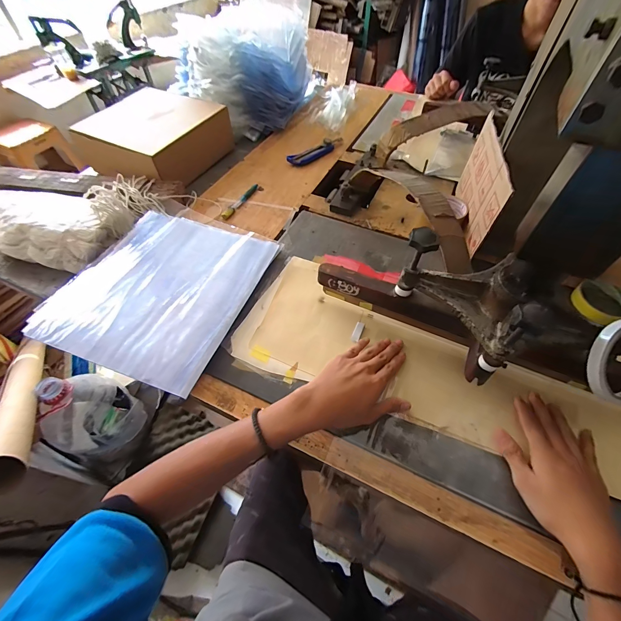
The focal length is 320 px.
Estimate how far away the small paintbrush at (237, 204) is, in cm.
68.3
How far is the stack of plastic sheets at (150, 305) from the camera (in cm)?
52.3
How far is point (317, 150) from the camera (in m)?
0.799
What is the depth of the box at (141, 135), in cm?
76.7
